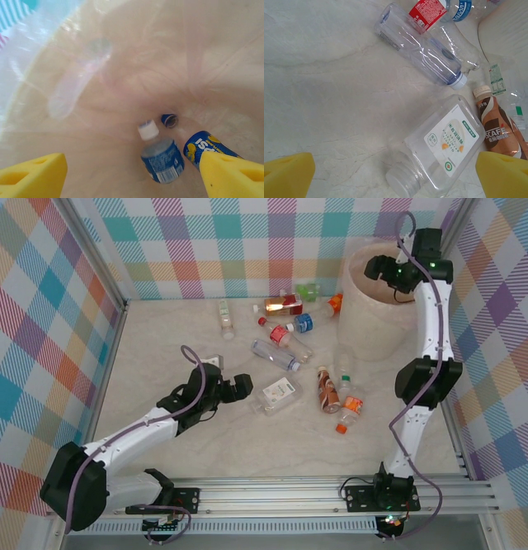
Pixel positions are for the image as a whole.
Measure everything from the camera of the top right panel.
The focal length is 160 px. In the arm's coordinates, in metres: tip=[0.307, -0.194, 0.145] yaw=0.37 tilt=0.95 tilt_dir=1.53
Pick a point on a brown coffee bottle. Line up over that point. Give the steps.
Brown coffee bottle: pixel (495, 132)
Spot straight below the gripper: (343, 163)
Gap right in the image ≈ 0.258 m
Gap up in the image ≈ 0.052 m
Image right, in the arm's axes = (cos(yaw), sin(yaw)) = (cos(0.37), sin(0.37)) = (0.932, 0.362)
Image up, in the arm's axes = (-sin(yaw), cos(yaw)) = (-0.362, 0.932)
Move = gap right × image right + gap up × image up = 0.258 × (0.932, 0.362) + 0.052 × (-0.362, 0.932) = (0.222, 0.142) m
Goal = tip + move = (0.307, -0.194) + (0.222, 0.142) = (0.529, -0.052) m
Distance to move = √(0.222² + 0.142²) = 0.264 m
Lined up to begin with (within 0.02 m)? 0.264 ≥ 0.02, so no
